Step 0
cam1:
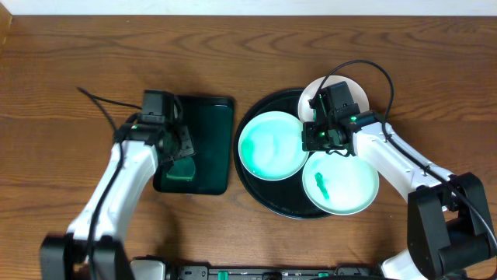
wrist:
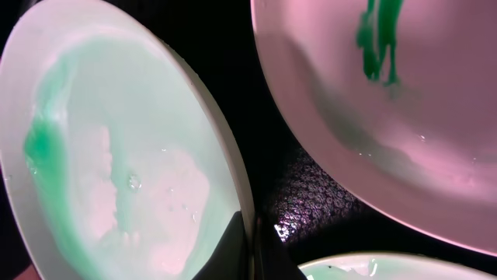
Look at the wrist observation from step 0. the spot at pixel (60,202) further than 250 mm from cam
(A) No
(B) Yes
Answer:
A
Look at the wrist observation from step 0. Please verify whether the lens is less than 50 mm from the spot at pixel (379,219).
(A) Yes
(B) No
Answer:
B
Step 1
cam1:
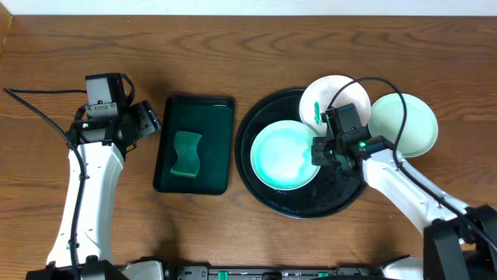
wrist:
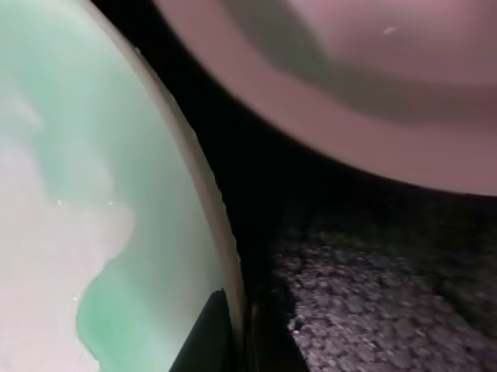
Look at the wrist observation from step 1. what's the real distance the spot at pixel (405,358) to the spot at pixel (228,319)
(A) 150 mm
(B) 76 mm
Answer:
B
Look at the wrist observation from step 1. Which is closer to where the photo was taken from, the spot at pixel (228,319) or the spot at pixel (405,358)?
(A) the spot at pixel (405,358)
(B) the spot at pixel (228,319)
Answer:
B
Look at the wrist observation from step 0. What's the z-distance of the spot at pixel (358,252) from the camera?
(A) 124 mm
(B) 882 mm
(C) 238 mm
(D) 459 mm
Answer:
A
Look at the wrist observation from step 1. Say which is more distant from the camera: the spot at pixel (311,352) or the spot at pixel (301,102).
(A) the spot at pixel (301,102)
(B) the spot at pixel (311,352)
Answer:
B
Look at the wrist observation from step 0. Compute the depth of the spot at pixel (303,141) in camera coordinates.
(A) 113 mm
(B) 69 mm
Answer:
A
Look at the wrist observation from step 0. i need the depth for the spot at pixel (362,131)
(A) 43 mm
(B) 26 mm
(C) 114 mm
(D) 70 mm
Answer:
C
